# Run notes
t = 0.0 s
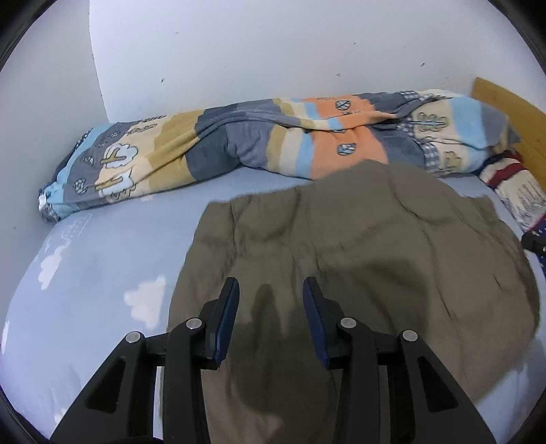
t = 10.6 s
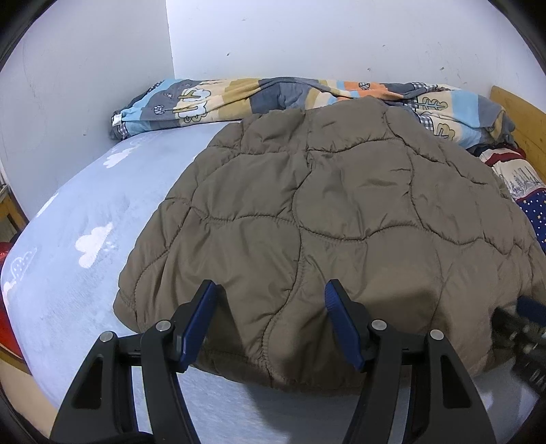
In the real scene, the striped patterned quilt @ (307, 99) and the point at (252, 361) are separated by 648mm, point to point.
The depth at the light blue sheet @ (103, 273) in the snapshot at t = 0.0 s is 284mm.
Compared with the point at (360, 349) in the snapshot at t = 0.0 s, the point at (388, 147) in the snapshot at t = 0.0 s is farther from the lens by 328mm.
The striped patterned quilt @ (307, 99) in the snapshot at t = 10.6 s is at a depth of 540mm.
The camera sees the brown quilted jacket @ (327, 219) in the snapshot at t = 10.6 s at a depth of 141mm.
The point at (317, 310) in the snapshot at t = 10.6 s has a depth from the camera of 109mm.
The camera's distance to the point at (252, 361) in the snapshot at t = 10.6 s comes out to 107mm.
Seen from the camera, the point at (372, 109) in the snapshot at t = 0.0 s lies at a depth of 454mm.
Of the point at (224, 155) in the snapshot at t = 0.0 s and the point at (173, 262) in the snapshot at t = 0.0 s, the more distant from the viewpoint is the point at (224, 155) in the snapshot at t = 0.0 s.
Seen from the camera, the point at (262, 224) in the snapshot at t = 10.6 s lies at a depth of 147mm.
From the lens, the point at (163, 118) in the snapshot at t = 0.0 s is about 568mm away.
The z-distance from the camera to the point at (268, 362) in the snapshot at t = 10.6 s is 103mm.
